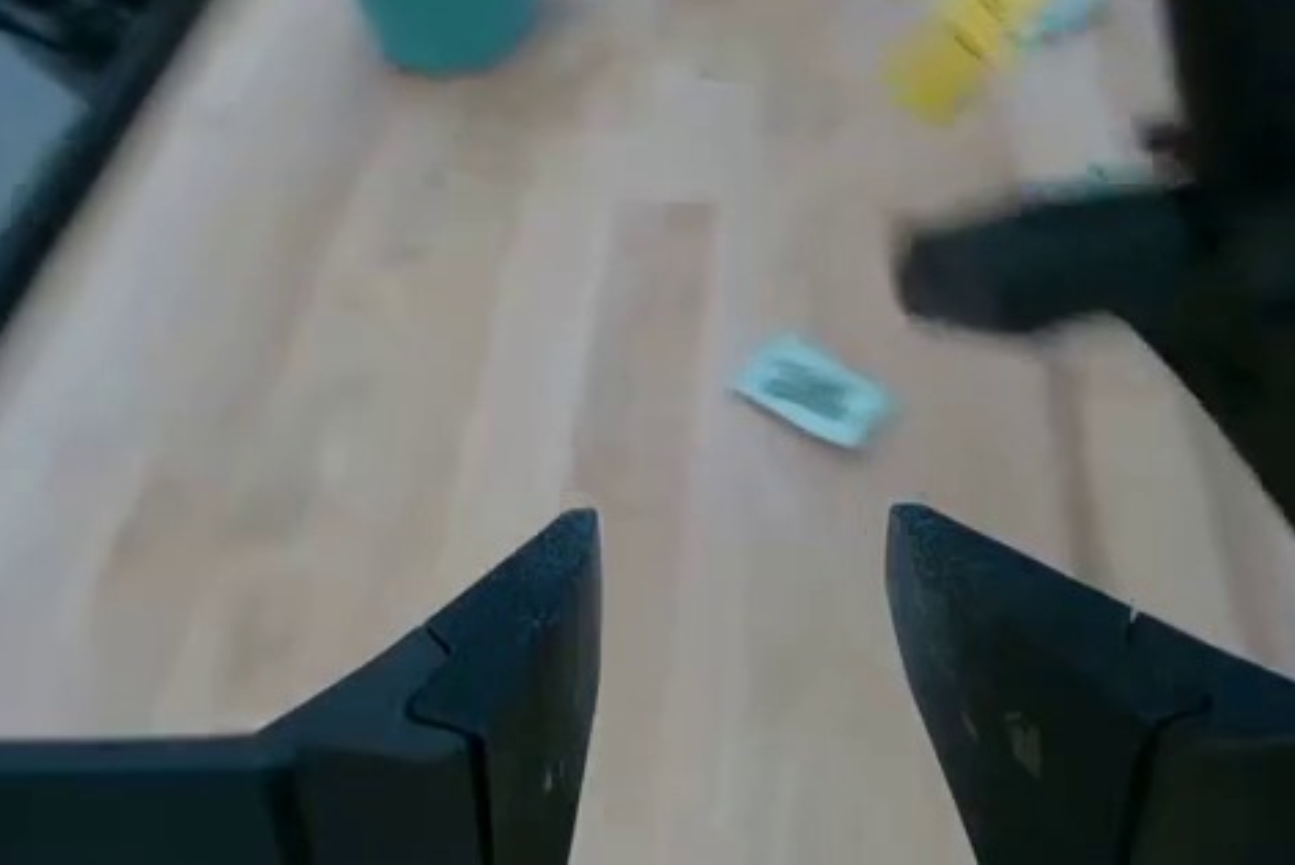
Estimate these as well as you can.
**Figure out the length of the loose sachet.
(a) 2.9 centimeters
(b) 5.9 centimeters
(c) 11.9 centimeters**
(b) 5.9 centimeters

